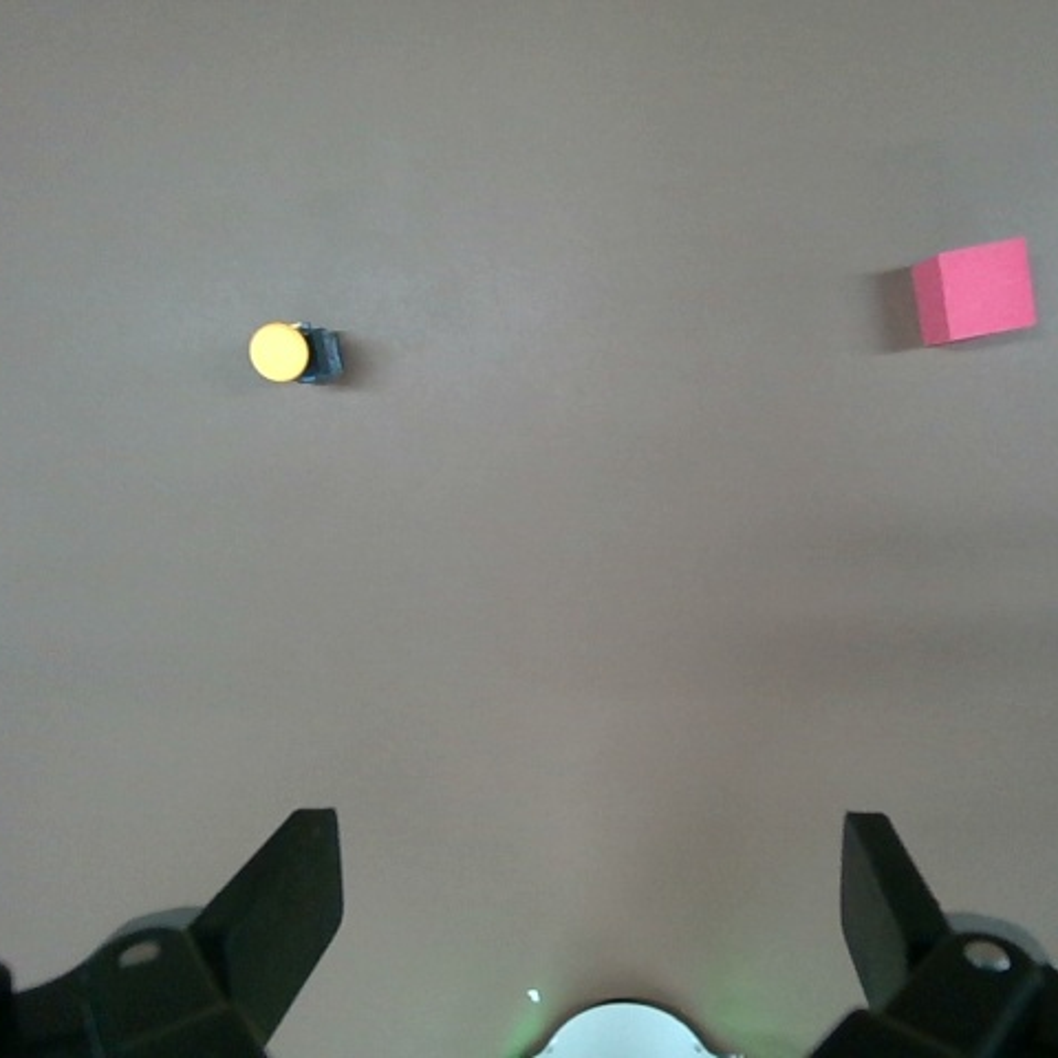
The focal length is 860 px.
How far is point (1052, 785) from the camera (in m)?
0.69
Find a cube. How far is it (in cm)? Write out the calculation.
Pixel: (973, 287)
Opposite edges: (918, 302), (1031, 281)
Apparent size = sqrt((1031 - 918)^2 + (302 - 281)^2) = 115 px
Actual size ≈ 7.5 cm
Distance from the camera = focal length * actual size / apparent size = 860 * 7.5 / 115 = 56.1 cm
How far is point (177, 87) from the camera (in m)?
0.61
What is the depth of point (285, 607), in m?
0.68
